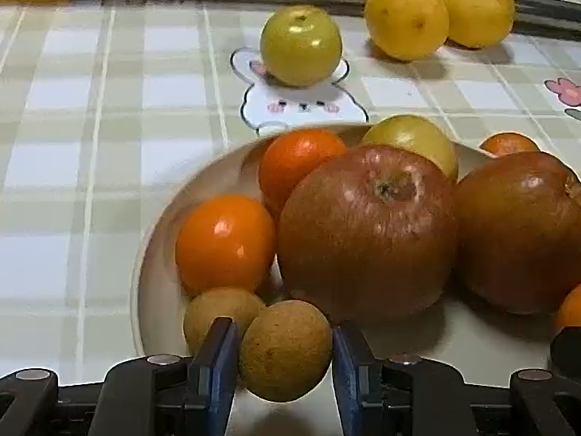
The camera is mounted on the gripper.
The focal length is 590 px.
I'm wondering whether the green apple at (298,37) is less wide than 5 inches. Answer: yes
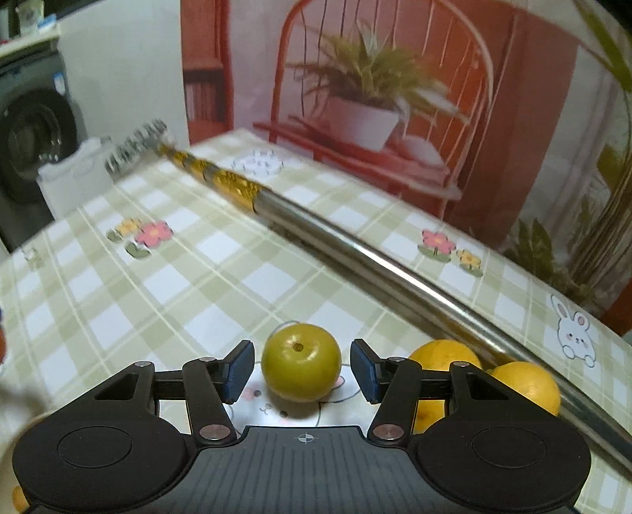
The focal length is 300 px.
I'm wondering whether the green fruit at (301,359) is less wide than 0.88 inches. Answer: no
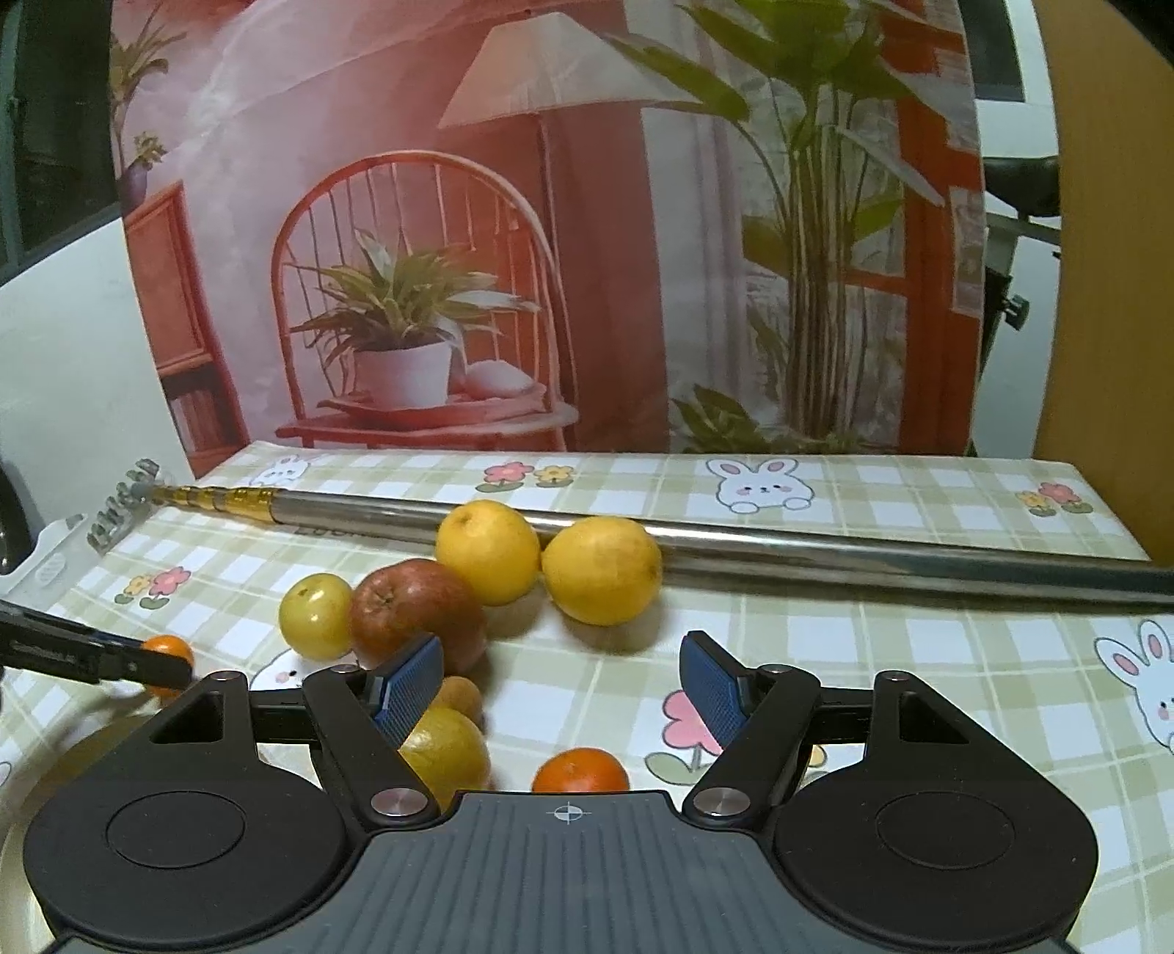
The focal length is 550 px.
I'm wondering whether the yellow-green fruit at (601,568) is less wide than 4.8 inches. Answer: yes
